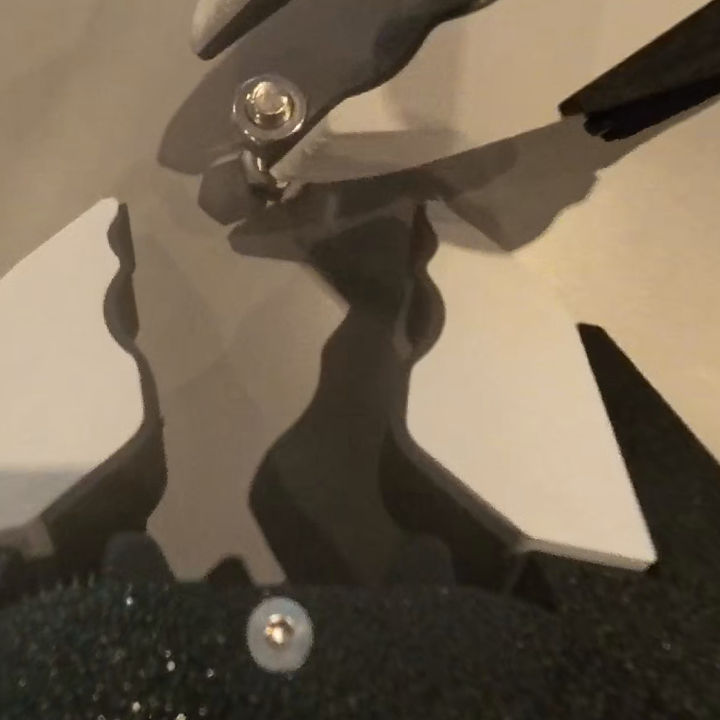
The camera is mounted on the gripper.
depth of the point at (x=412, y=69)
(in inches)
Estimated at 3.7in.
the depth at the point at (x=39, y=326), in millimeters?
The camera is 83mm from the point at (x=39, y=326).
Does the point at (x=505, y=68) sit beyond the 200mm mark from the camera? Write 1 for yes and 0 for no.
0
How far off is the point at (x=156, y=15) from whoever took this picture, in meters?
About 0.144m from the camera.
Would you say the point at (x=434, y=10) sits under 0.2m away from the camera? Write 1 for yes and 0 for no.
1
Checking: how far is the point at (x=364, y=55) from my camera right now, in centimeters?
Around 15.2cm.
